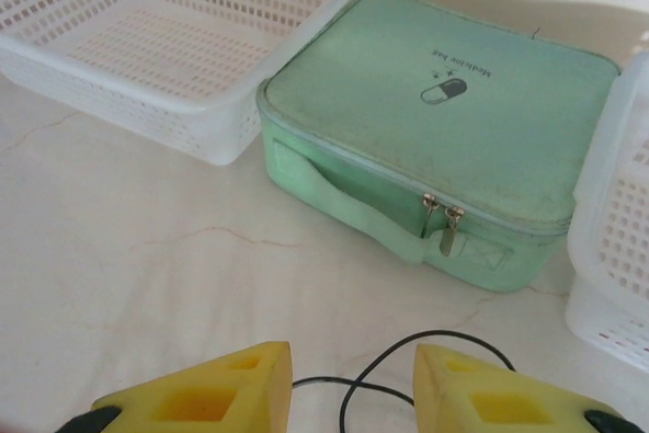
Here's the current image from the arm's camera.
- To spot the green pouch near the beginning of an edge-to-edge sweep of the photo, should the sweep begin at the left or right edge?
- right
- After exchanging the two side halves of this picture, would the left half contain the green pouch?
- yes
